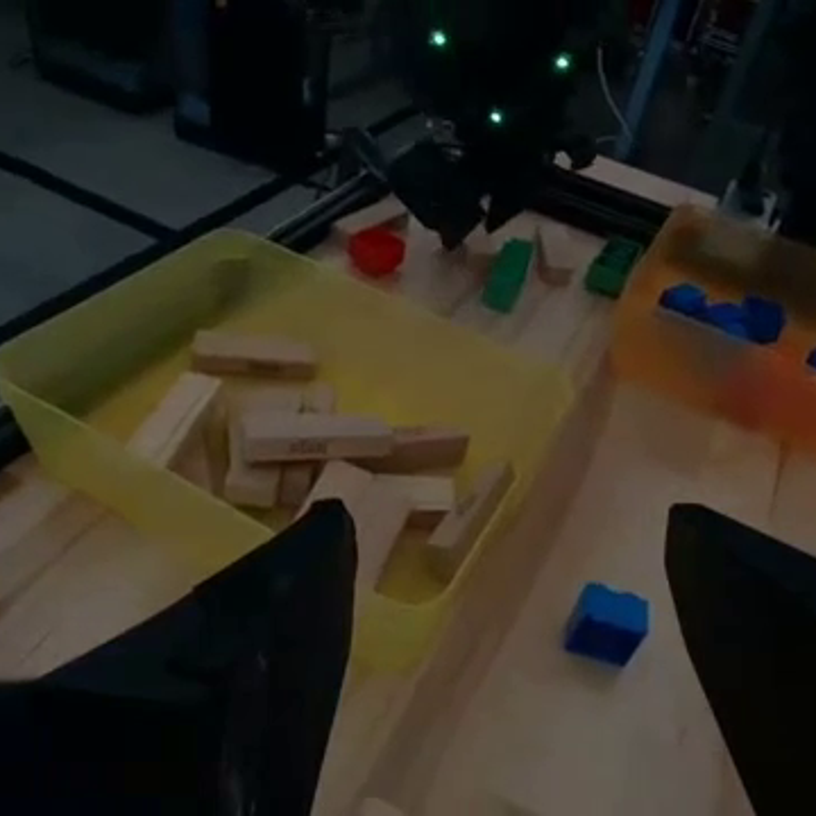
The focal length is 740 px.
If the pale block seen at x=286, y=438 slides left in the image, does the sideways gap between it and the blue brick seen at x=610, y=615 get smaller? No
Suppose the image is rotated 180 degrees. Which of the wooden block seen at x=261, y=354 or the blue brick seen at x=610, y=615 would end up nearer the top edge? The blue brick
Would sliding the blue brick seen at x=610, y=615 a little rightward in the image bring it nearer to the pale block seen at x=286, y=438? No
